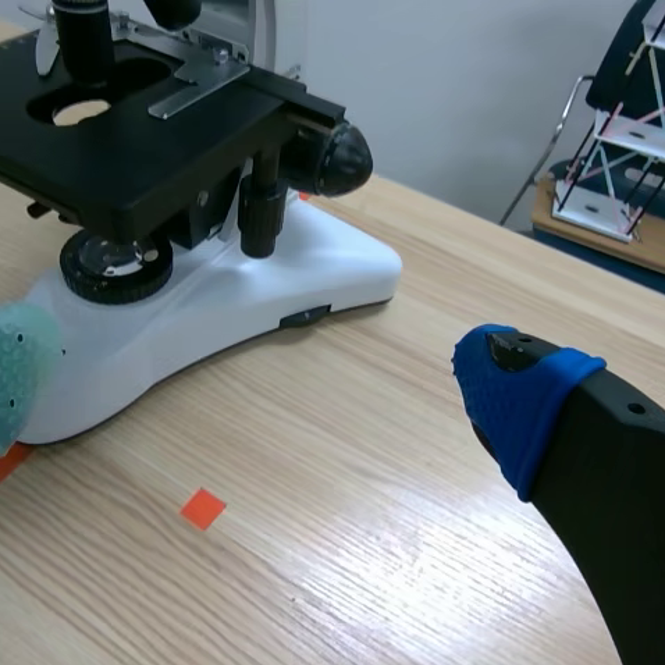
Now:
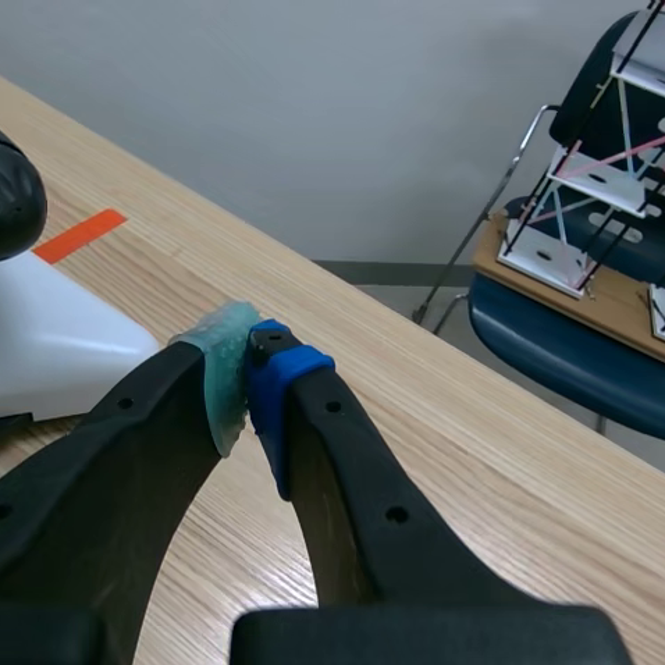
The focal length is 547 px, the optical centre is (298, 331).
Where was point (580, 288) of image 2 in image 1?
[629, 233]
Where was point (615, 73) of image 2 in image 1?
[649, 41]
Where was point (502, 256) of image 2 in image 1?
[556, 212]
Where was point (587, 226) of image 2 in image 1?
[626, 181]
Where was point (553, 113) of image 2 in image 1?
[588, 83]
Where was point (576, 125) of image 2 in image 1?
[610, 92]
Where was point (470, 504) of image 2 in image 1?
[615, 351]
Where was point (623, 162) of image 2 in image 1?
[658, 119]
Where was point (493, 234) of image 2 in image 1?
[543, 195]
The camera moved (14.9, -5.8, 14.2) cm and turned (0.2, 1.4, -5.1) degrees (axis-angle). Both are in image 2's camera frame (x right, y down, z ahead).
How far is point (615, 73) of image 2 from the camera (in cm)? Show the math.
In image 1: (649, 41)
Lens distortion: too large to triangulate
Depth ≈ 77.3 cm
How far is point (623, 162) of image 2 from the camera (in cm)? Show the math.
In image 1: (658, 119)
Lens distortion: too large to triangulate
Depth ≈ 92.2 cm
